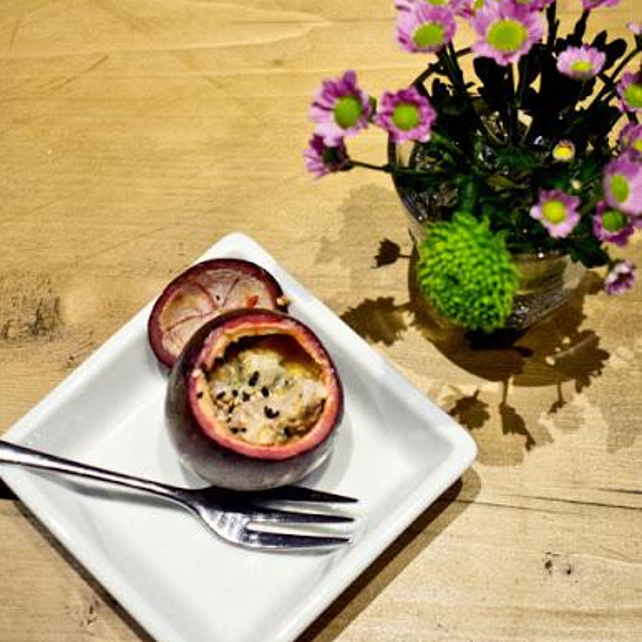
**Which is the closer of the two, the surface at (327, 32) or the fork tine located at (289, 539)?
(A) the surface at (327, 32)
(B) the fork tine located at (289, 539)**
(B) the fork tine located at (289, 539)

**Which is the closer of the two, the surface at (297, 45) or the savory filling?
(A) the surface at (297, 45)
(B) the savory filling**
(B) the savory filling

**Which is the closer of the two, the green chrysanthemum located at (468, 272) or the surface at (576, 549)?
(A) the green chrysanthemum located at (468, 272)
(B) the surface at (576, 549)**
(A) the green chrysanthemum located at (468, 272)

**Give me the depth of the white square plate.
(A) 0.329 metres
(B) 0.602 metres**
(B) 0.602 metres

